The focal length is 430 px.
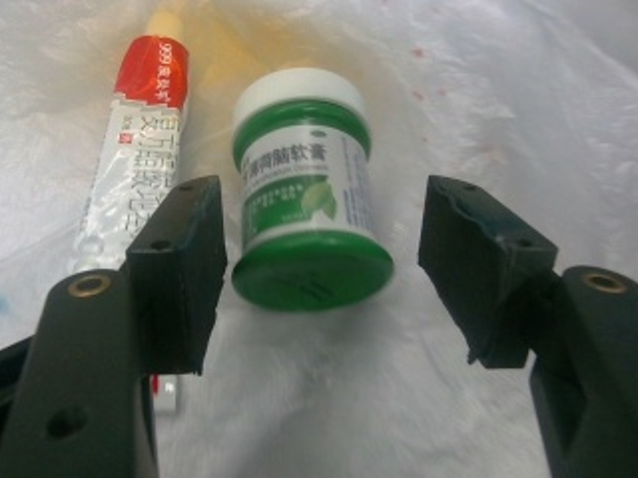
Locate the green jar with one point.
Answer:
(308, 190)

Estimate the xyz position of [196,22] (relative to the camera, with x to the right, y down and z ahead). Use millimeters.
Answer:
(-49, -87, 170)

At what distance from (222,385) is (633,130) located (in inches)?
7.27

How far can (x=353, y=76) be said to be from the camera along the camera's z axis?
0.566 feet

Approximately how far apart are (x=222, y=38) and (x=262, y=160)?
0.089 m

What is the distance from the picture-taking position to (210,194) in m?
0.099

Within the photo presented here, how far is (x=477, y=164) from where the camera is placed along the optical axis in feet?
0.523

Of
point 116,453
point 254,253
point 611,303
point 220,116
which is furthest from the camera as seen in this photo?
point 220,116

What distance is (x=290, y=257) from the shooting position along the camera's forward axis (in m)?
0.095

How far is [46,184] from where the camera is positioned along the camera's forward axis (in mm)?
124

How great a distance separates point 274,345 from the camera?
0.374ft

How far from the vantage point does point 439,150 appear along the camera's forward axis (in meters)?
0.160

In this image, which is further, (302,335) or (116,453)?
(302,335)

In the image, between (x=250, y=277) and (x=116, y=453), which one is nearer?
(x=116, y=453)

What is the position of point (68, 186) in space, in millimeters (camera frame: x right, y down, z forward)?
(-75, -16, 125)

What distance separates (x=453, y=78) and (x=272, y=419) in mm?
151

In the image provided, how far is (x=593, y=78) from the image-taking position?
0.191 metres
